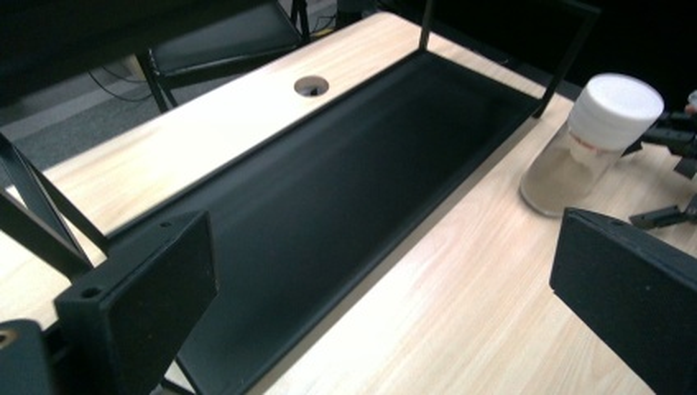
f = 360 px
Query: I'd like the distance from the camera to the point at (267, 201). Answer in centimeters.
Result: 35.2 cm
Query: Which one's nearer, the point at (235, 188) or the point at (392, 343)?
Result: the point at (392, 343)
Query: Estimate how far from the lens the point at (398, 346) is. Answer in centimeters.
Result: 27.6 cm
Query: Next, the distance between the point at (398, 346) and the point at (235, 188). Answer in centimeters.
Result: 21.6 cm
Query: i need the depth for the point at (607, 155)
Answer in centimeters.
Result: 29.4 cm
Query: depth from camera for the point at (431, 292)
Answer in centimeters.
Result: 30.6 cm
